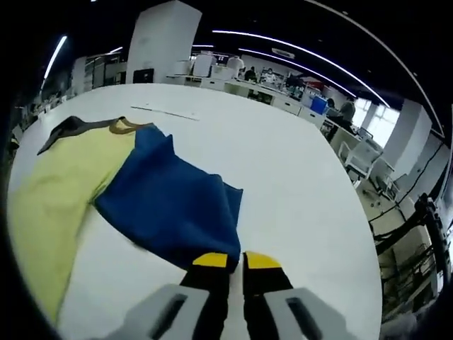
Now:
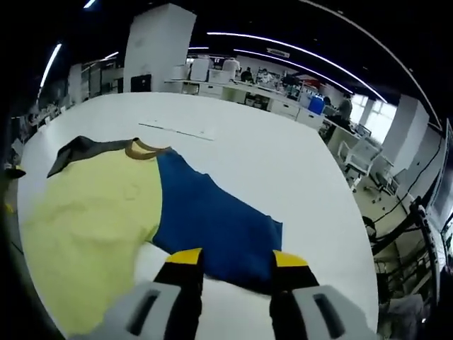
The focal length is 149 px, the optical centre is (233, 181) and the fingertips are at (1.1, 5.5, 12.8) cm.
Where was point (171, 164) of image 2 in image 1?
[148, 137]
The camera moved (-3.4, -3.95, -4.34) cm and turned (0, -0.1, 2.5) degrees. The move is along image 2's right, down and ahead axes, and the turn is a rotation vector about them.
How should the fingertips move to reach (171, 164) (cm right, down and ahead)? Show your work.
Same point in image 1: (148, 137)
Lens distortion: too large to triangulate
Depth by eye ~ 27.9 cm
Right of the camera ~ -12.4 cm
Down from the camera ~ -3.3 cm
From the fingertips = (right, down, depth) - fingertips = (-12.4, -3.3, 27.9) - (1.1, 5.5, 12.8) = (-13.5, -8.8, 15.1) cm
Between the fingers? no
